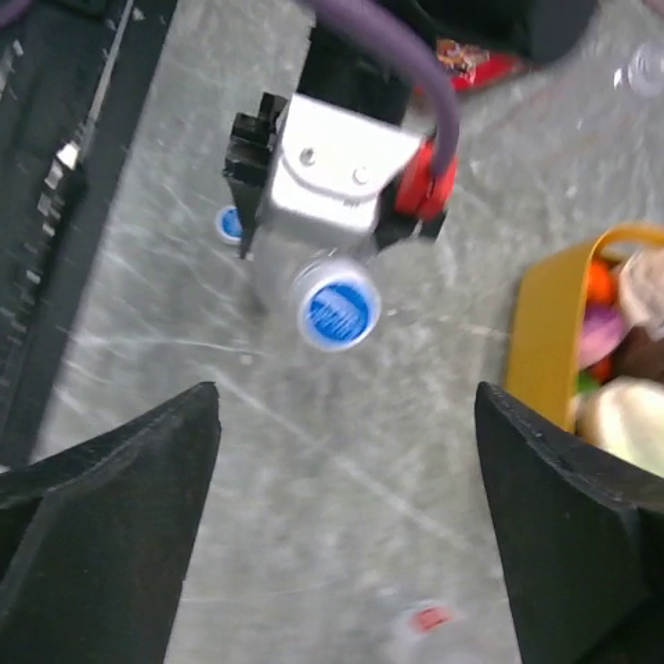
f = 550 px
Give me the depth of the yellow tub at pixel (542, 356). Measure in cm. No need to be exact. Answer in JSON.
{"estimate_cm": 49}
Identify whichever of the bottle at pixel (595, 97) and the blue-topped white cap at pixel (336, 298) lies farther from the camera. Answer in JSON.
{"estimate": "bottle"}
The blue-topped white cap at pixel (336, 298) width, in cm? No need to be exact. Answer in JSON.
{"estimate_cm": 3}
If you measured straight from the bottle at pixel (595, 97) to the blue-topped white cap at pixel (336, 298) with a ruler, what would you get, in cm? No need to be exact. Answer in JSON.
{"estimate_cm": 56}
